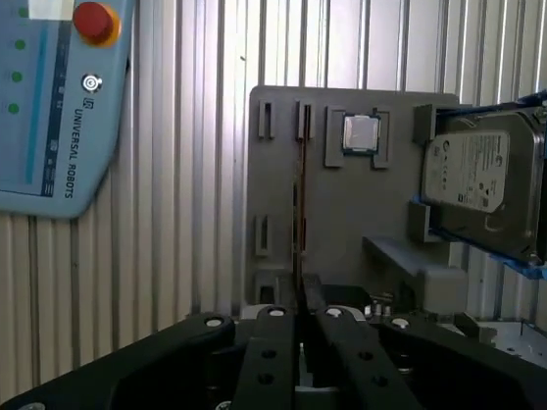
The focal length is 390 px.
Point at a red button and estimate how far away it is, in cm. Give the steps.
Pixel: (94, 22)
Edges: (74, 25), (122, 25)
Span in pixels = 122 - 74 = 48 px
Physical span: about 3.9 cm
Depth = focal length * physical span / span in pixels = 390 * 3.9 / 48 = 31.7 cm
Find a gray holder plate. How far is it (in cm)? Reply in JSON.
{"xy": [385, 215], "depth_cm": 38.4}
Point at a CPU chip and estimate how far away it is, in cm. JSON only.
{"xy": [361, 133], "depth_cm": 36.5}
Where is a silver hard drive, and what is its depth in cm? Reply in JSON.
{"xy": [478, 185], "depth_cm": 29.1}
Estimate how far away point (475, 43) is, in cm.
38.3
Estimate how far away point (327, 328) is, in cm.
11.2
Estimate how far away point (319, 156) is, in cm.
37.5
